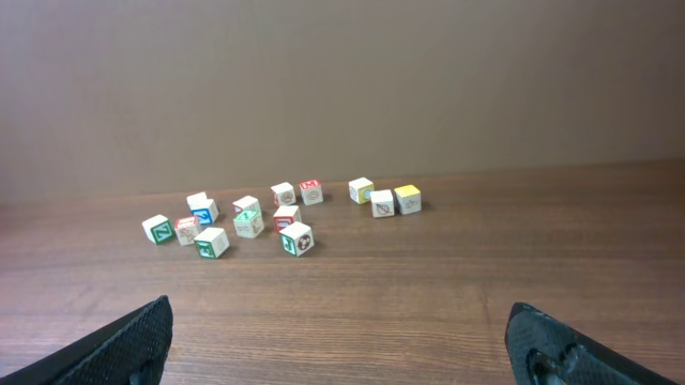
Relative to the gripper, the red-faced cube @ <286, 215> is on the left.
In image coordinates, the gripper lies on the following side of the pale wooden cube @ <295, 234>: right.
